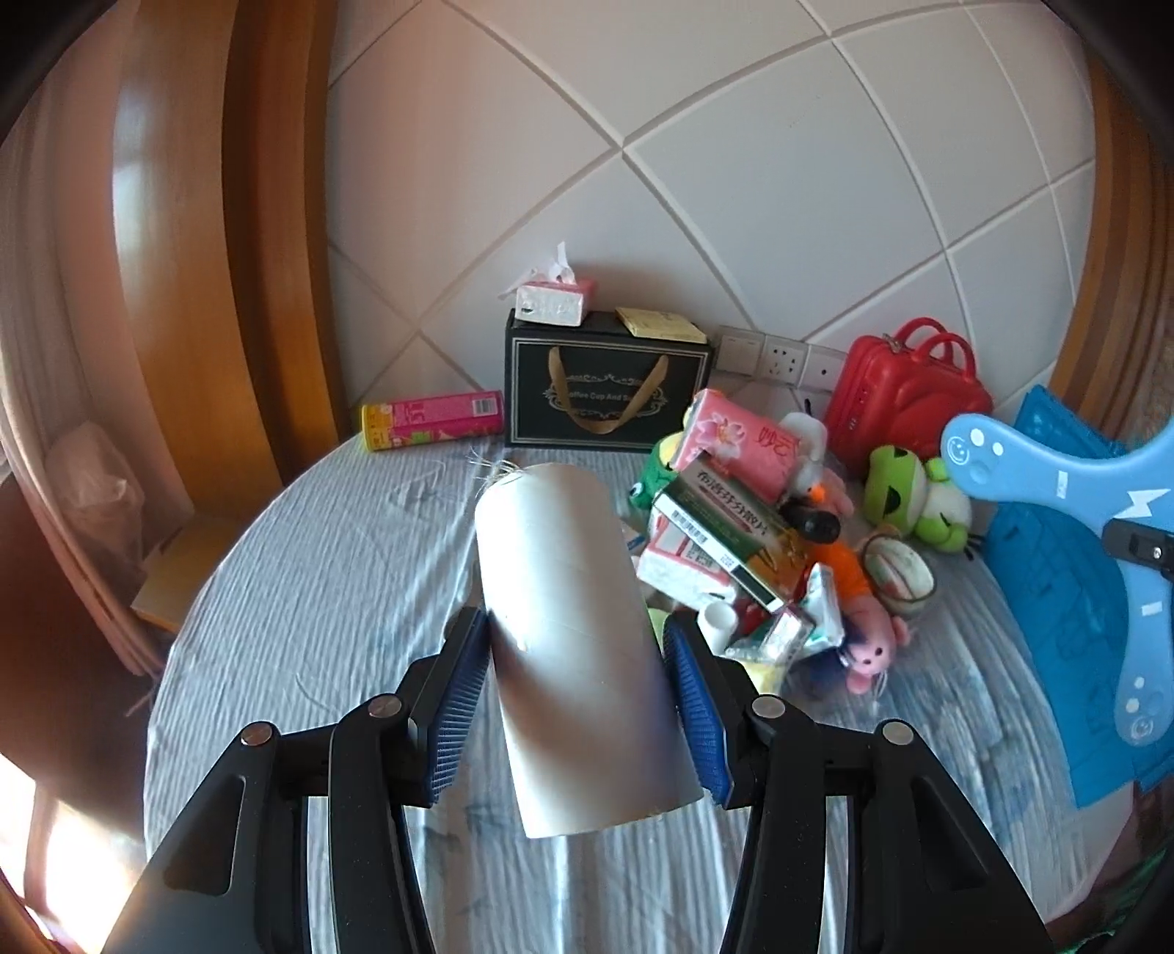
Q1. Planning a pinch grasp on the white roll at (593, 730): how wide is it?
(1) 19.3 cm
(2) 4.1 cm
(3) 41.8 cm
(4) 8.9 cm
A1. (2) 4.1 cm

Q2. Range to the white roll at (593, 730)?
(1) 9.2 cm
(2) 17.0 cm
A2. (1) 9.2 cm

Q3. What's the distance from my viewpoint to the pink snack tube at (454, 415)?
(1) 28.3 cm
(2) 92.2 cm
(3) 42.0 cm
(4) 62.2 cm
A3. (4) 62.2 cm

